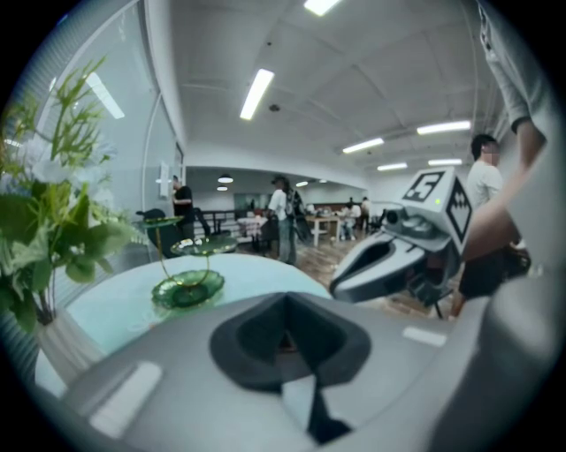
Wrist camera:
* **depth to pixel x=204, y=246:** 40.4 cm
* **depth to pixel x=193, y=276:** 44.6 cm
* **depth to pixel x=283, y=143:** 378.5 cm
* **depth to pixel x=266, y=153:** 362.1 cm
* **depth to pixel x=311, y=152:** 430.1 cm
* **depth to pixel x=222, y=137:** 296.5 cm
